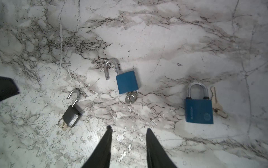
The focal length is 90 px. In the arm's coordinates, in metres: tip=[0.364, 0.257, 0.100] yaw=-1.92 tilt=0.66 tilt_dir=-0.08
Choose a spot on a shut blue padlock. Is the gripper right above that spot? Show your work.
Shut blue padlock: at (198, 110)
Spot straight below the gripper: (138, 117)
Error right in the image ≈ 0.096 m
Error up in the image ≈ 0.014 m
Image right, in the arm's axes = (cos(yaw), sin(yaw)) = (cos(-1.92), sin(-1.92)) = (-0.342, -0.940)
Image up, in the arm's axes = (-sin(yaw), cos(yaw)) = (0.940, -0.342)
Move = error right × image right + error up × image up = 0.096 × (-0.342, -0.940) + 0.014 × (0.940, -0.342) = (-0.020, -0.095) m
New position = tip + move = (0.364, 0.257) + (-0.020, -0.095) = (0.344, 0.162) m
Distance to move = √((-0.020)² + (-0.095)²) = 0.097 m
Lined up (within 0.02 m)? 0.097 ≥ 0.02, so no
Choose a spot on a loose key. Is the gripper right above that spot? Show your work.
Loose key: at (218, 110)
Spot straight below the gripper: (138, 117)
Error right in the image ≈ 0.130 m
Error up in the image ≈ 0.013 m
Image right, in the arm's axes = (cos(yaw), sin(yaw)) = (cos(-1.92), sin(-1.92)) = (-0.342, -0.940)
Image up, in the arm's axes = (-sin(yaw), cos(yaw)) = (0.940, -0.342)
Move = error right × image right + error up × image up = 0.130 × (-0.342, -0.940) + 0.013 × (0.940, -0.342) = (-0.032, -0.127) m
New position = tip + move = (0.364, 0.257) + (-0.032, -0.127) = (0.332, 0.130) m
Distance to move = √((-0.032)² + (-0.127)²) = 0.131 m
Lined up (within 0.02 m)? 0.131 ≥ 0.02, so no
